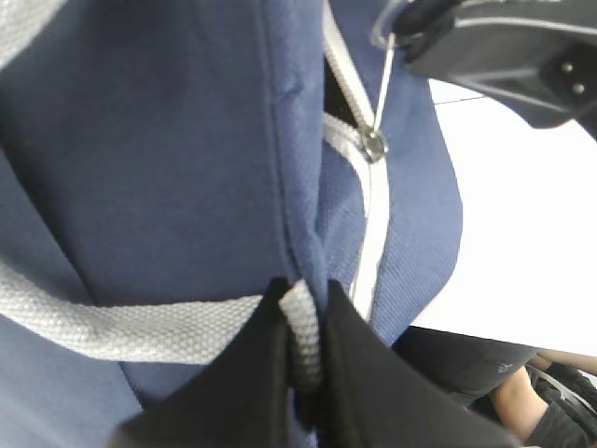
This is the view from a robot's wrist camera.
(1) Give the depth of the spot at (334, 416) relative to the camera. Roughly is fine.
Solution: about 8 cm
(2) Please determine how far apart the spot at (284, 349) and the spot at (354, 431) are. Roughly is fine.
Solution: about 3 cm
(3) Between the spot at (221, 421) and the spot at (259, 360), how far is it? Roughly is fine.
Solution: about 2 cm
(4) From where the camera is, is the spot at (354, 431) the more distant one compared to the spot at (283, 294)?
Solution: no
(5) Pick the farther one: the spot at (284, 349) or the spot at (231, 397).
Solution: the spot at (284, 349)
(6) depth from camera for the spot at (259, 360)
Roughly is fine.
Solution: about 8 cm
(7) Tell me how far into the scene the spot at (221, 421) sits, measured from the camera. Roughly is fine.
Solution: about 6 cm
